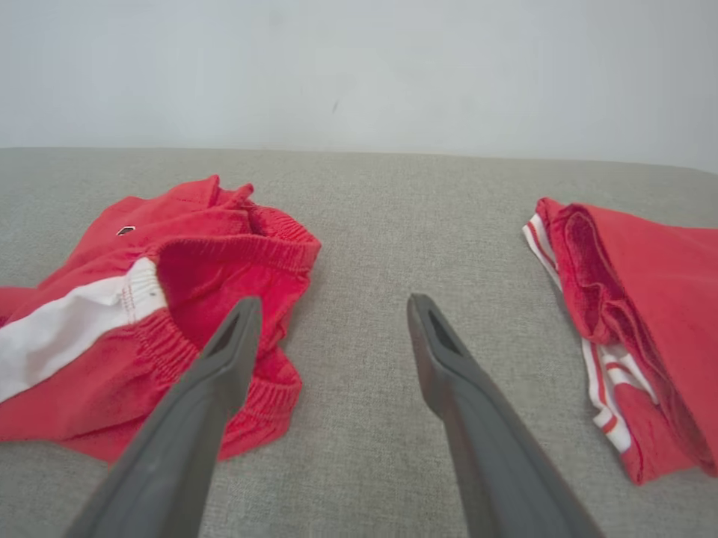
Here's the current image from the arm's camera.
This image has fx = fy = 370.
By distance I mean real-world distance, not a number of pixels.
Q1. Measure point (286, 406) to point (251, 215), straight line. Reply in plain English.
A1. I'd say 11.5 cm.

Q2. Measured from the camera, is point (309, 87) farther than point (286, 406)?
A2. Yes

Q3. Is it point (251, 215) or point (39, 332) that's farther from the camera? Reply in plain English.
A3. I think point (251, 215).

Q4. Answer this for the image: point (63, 311) closer to the camera than point (677, 91)?
A4. Yes

